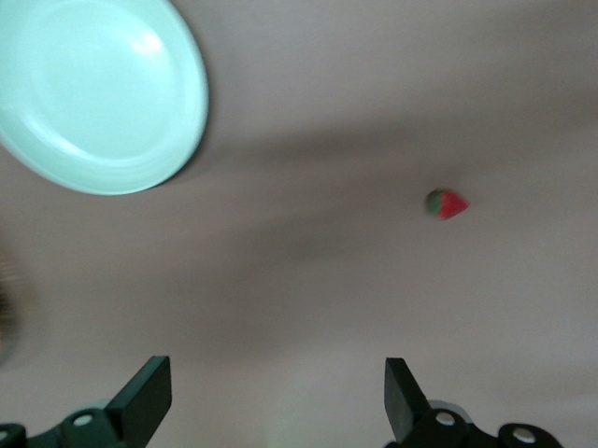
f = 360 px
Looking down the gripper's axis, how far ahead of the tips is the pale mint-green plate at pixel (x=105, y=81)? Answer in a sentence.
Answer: Along the gripper's pointing direction, the pale mint-green plate at pixel (x=105, y=81) lies ahead of the fingertips by 0.184 meters.
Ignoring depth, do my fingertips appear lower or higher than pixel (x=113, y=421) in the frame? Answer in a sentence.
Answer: The fingertips are higher in the frame.
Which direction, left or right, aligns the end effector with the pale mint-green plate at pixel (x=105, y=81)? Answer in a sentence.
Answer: In this image, the pale mint-green plate at pixel (x=105, y=81) sits on the gripper's left.
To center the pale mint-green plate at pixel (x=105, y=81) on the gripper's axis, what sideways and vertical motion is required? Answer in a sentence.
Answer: To center the pale mint-green plate at pixel (x=105, y=81) on the tool axis, the gripper moves 0.172 meters to the left and 0.182 meters up.
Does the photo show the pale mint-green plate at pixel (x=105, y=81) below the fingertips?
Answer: No.
